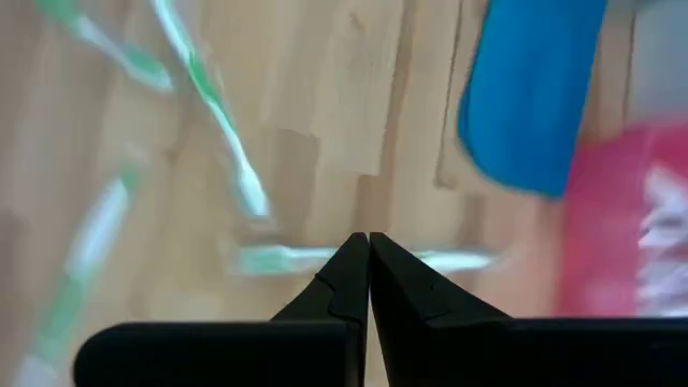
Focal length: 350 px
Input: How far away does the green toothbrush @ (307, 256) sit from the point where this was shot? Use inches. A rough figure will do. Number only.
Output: 9
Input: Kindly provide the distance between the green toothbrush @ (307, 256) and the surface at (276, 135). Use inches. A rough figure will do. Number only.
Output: 3
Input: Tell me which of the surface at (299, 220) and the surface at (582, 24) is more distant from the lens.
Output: surface at (582, 24)
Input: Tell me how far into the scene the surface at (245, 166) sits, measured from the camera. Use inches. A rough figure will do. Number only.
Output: 9
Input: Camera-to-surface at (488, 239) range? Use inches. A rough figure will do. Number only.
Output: 10
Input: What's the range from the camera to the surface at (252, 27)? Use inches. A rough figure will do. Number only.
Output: 9
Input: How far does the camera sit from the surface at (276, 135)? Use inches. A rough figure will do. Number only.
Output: 9
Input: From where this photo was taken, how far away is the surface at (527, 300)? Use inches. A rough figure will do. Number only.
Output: 10
